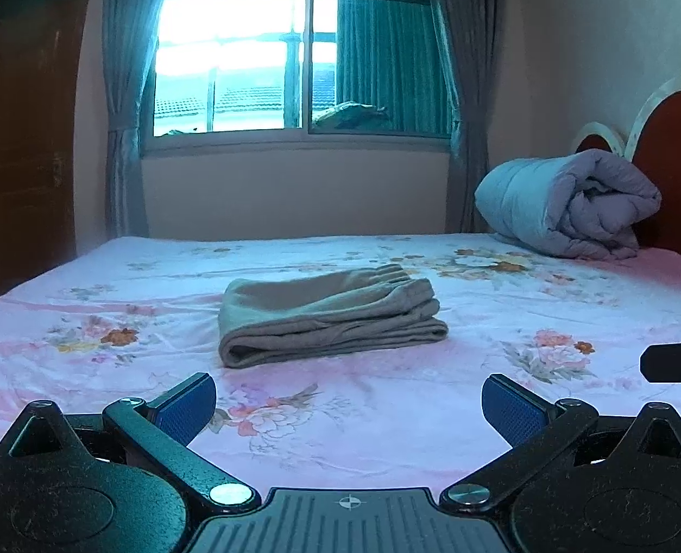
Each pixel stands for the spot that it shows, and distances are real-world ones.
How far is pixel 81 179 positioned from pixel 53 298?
4.542 feet

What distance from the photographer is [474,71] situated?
1853mm

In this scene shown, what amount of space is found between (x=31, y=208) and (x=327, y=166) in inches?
64.40

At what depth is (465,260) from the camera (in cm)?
106.6

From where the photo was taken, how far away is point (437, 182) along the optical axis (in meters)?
2.040

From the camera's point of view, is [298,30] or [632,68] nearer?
[632,68]

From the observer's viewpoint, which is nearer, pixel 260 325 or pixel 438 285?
pixel 260 325

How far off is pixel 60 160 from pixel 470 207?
2.172 meters

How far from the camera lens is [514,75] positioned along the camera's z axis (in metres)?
1.958

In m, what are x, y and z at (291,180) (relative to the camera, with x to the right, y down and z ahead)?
(-0.238, -0.462, 1.915)

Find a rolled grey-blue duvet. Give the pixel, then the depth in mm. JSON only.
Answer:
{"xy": [568, 203], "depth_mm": 1049}

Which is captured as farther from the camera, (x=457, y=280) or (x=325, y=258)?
(x=325, y=258)

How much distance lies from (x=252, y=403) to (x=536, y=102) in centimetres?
223.5

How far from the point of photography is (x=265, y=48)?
192.2cm

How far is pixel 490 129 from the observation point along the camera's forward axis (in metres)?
2.011

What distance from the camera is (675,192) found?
998mm

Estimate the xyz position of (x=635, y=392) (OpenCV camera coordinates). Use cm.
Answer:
(33.0, 13.0, 35.4)

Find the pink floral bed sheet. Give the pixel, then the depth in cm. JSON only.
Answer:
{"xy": [405, 420], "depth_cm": 34.6}

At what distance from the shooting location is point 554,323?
0.583 meters
